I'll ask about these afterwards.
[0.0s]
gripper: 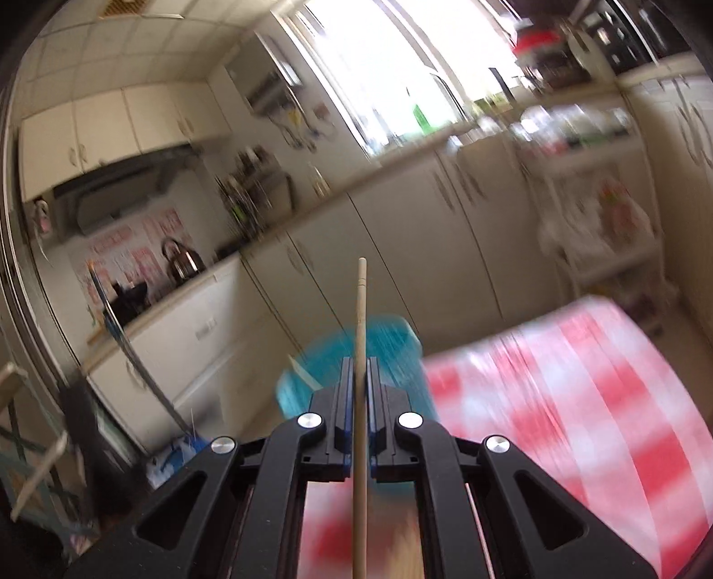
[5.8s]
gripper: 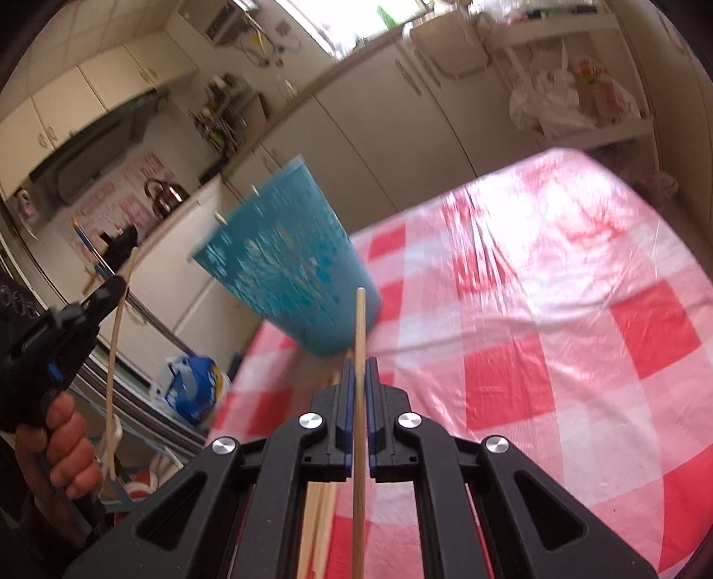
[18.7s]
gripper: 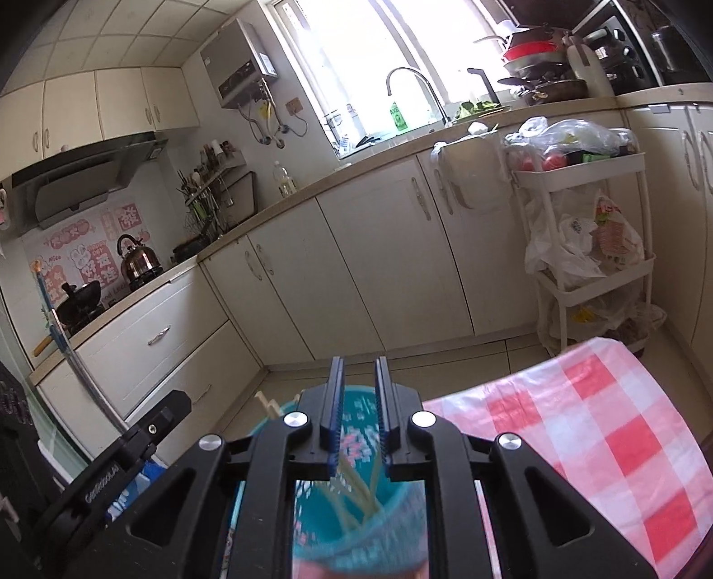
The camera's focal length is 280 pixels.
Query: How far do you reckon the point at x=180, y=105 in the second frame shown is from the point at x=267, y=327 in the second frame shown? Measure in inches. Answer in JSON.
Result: {"answer_in": 82.8}
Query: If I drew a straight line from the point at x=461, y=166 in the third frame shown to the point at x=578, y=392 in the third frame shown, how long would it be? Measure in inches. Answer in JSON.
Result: {"answer_in": 22.3}
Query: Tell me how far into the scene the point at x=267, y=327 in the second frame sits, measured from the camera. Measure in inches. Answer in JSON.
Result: {"answer_in": 15.3}
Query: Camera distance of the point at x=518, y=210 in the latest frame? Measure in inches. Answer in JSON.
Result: {"answer_in": 27.6}
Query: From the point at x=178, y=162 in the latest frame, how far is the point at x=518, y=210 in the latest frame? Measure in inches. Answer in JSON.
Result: {"answer_in": 81.0}
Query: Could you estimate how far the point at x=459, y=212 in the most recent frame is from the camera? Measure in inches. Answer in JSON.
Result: {"answer_in": 30.8}
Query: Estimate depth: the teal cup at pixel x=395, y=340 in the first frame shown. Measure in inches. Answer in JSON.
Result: {"answer_in": 9.8}
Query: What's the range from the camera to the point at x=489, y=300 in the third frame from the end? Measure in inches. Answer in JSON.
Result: {"answer_in": 38.5}
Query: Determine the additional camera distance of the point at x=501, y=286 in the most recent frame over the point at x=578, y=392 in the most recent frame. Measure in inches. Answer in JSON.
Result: {"answer_in": 23.8}
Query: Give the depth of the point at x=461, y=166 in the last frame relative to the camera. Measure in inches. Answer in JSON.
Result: {"answer_in": 23.9}
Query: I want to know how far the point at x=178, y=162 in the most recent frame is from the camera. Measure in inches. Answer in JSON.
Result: {"answer_in": 60.6}
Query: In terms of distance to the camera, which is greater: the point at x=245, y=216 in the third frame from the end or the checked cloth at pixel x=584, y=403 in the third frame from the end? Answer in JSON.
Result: {"answer": "point at x=245, y=216 in the third frame from the end"}
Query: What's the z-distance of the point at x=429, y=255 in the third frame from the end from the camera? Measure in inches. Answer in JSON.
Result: {"answer_in": 39.6}
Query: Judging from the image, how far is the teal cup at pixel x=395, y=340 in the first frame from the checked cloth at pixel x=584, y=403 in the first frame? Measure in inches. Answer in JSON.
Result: {"answer_in": 8.9}
